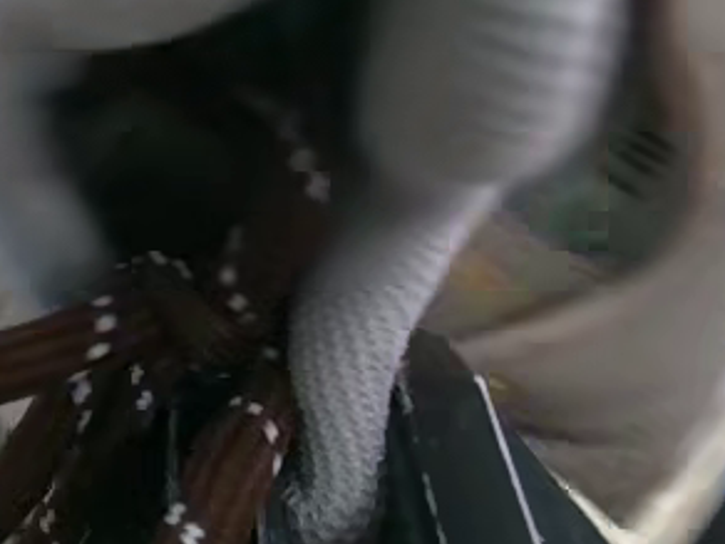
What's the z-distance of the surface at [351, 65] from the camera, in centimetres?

About 6.3 cm.

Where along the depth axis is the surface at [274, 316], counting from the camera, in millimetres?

It's about 69 mm away.

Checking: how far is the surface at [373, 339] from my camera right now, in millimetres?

Somewhere near 69 mm.

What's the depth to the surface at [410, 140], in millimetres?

It's roughly 62 mm from the lens.

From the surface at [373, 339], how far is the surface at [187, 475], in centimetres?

Approximately 1.6 cm.

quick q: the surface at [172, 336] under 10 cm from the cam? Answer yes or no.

yes

